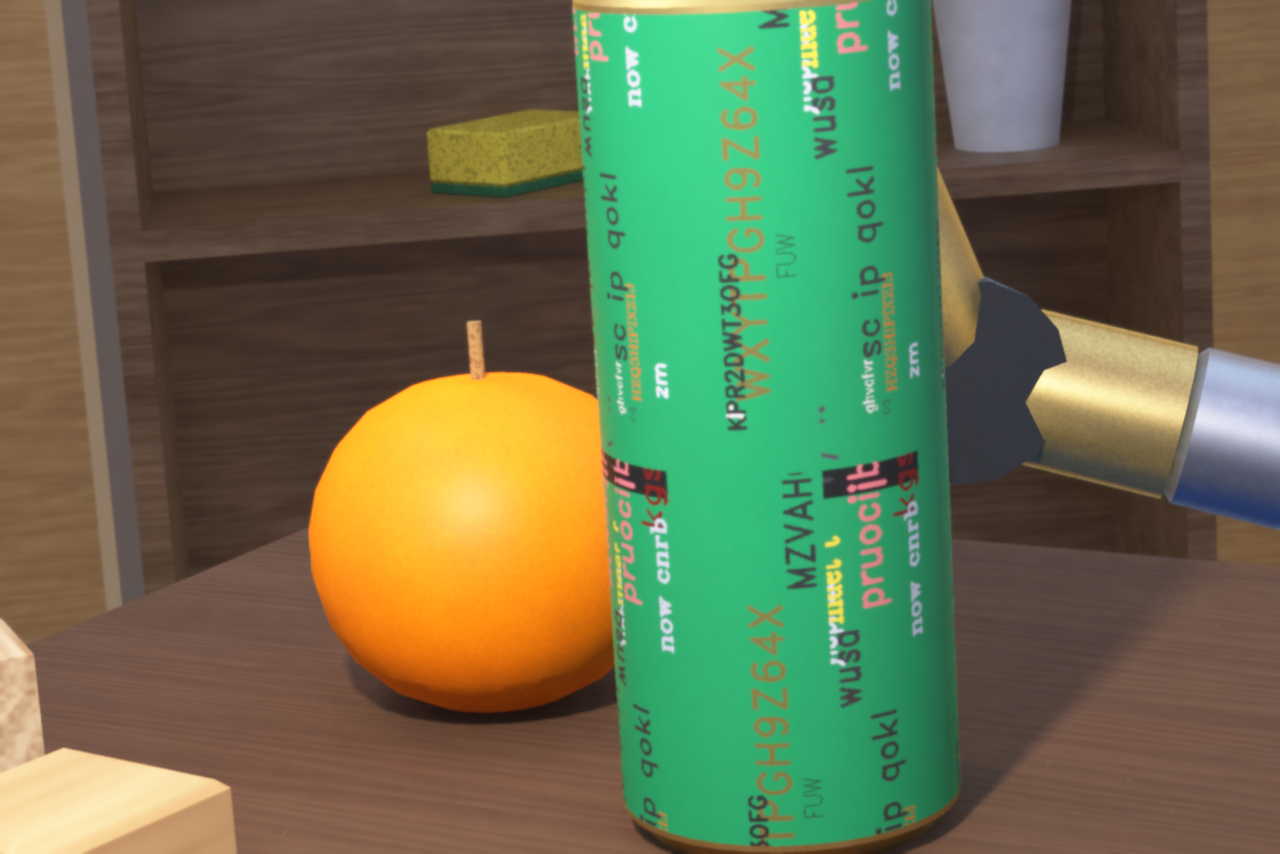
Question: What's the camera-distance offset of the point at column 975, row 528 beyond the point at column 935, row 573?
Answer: Roughly 1405 millimetres farther from the camera.

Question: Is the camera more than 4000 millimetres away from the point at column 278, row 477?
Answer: no

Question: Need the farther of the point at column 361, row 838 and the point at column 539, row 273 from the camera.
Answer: The point at column 539, row 273, it's more distant.

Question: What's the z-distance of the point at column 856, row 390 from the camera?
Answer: Depth: 436 millimetres.

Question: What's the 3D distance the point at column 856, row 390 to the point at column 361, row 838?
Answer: 111 millimetres or so.

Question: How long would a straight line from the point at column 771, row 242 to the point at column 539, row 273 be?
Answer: About 1368 millimetres.

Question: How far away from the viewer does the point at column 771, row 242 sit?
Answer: 429 millimetres from the camera.

